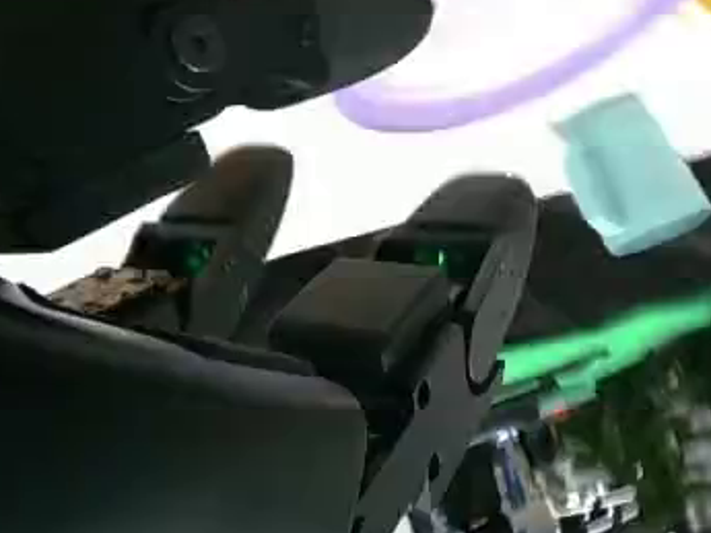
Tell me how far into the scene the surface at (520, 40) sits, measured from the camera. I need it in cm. 41.4 centimetres.
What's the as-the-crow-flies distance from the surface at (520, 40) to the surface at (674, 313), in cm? 76.4 centimetres.
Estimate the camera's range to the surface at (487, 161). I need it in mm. 588 millimetres.
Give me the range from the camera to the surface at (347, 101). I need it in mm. 384 millimetres.
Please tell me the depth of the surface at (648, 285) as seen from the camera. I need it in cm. 98.7 centimetres.
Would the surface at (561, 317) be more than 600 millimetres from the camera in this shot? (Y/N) Y.
